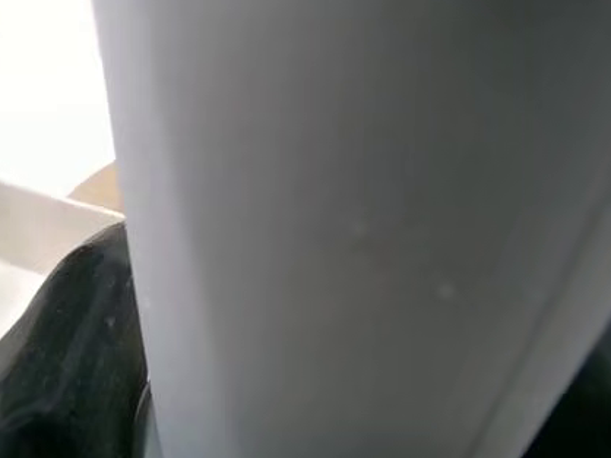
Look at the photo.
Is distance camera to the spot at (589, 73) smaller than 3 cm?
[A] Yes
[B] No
B

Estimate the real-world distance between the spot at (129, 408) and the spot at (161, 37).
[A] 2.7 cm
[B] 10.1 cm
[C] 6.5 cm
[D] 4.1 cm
D

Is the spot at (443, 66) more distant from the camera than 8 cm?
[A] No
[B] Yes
A

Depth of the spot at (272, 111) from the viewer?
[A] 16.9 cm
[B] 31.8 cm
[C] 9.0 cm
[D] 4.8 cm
D

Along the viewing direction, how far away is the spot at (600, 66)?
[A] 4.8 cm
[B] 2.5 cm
A

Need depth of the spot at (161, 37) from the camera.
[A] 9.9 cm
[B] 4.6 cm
B

